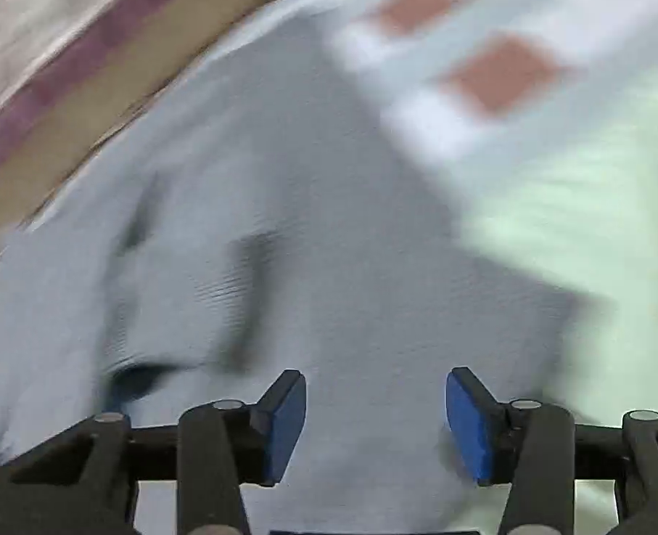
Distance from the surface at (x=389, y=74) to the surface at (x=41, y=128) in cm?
46.9
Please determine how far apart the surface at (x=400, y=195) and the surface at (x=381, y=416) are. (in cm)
14.1
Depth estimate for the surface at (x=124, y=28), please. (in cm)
55.8
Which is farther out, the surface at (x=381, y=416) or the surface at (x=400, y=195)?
surface at (x=400, y=195)
